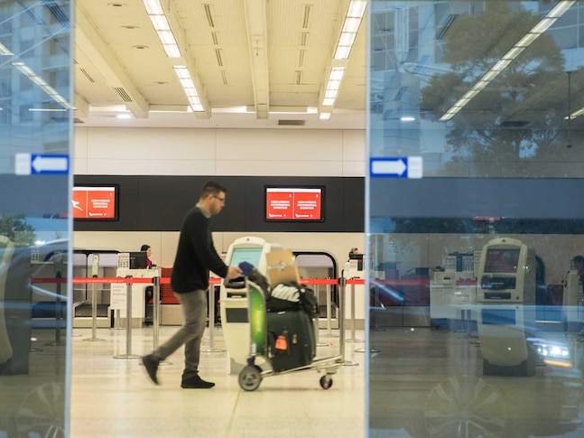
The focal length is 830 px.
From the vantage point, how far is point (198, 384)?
22.5ft

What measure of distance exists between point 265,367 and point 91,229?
26.3 ft

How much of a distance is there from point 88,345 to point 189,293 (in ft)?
15.6

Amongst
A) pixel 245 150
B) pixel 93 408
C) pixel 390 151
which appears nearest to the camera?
pixel 390 151

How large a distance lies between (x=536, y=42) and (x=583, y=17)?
25cm

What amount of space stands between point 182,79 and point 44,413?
7.82 metres

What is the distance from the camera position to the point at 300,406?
597cm

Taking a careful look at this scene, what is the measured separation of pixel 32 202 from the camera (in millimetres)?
3793

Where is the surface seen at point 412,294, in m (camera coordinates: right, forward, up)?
(0.55, 3.75, -0.35)

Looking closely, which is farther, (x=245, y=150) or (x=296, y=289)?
(x=245, y=150)

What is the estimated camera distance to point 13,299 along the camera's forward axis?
392cm

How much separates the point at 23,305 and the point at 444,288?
1960mm

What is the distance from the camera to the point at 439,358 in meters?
3.84

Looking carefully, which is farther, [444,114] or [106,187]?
[106,187]

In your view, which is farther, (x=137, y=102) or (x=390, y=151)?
(x=137, y=102)

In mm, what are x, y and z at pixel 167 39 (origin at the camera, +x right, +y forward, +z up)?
(-1372, 9183, 1981)

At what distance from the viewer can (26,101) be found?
385 cm

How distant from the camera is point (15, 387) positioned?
3938mm

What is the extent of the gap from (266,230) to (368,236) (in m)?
11.2

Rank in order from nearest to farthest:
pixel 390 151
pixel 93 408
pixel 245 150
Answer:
1. pixel 390 151
2. pixel 93 408
3. pixel 245 150

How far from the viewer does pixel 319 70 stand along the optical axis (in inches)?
432

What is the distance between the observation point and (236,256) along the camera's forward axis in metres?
8.00

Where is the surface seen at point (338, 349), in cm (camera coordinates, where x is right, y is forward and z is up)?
(56, 1004, -159)
